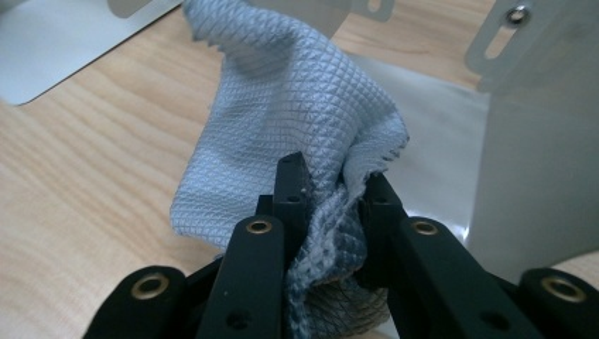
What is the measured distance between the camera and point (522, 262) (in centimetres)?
12.8

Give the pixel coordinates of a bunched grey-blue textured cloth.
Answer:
(295,106)

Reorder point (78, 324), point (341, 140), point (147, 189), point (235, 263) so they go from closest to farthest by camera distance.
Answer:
1. point (235, 263)
2. point (341, 140)
3. point (78, 324)
4. point (147, 189)

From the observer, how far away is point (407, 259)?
68mm

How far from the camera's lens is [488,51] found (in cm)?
18.7

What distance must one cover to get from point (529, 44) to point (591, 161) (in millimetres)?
66

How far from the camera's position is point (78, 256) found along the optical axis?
13.0cm

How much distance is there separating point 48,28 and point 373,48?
0.686 ft

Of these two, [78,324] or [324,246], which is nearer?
[324,246]

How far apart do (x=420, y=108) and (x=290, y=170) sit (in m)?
0.10

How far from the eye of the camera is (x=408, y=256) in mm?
67

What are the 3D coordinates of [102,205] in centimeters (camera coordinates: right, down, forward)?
(-9.1, 1.6, 14.1)

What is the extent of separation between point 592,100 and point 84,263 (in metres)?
0.27

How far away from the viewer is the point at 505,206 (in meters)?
0.14

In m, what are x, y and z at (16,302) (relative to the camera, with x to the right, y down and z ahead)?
(-0.113, 0.053, 0.122)

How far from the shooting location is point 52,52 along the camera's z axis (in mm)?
187

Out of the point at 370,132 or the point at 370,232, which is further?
the point at 370,132

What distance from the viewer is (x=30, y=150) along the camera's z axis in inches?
6.11
